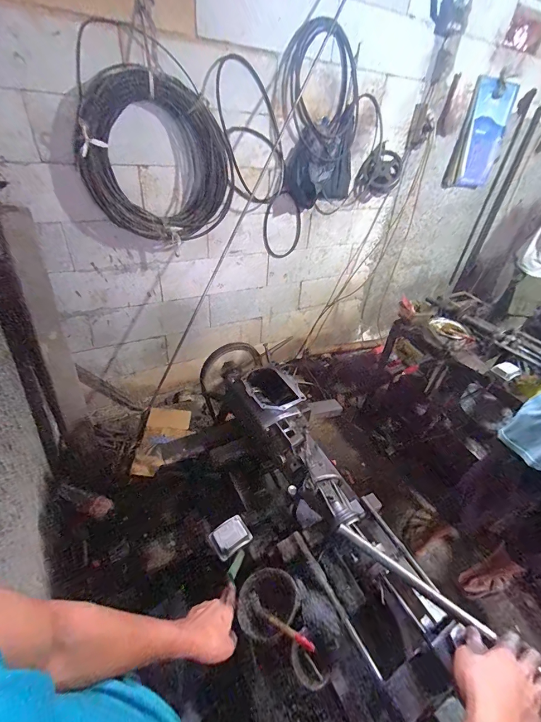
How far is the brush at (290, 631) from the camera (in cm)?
61.2
